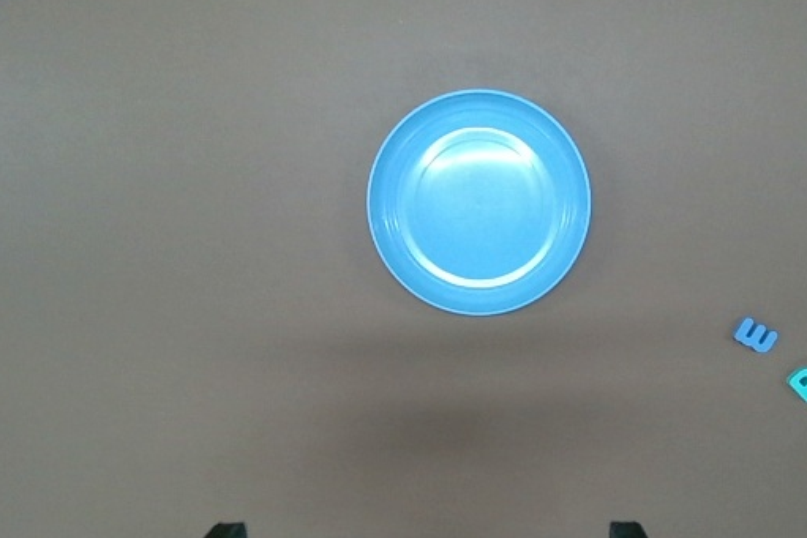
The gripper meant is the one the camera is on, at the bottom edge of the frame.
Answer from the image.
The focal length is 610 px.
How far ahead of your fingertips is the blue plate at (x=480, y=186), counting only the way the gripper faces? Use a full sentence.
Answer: In the pointing direction, the distance still to close between the jaws and the blue plate is 40.0 centimeters.
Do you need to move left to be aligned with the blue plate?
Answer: No
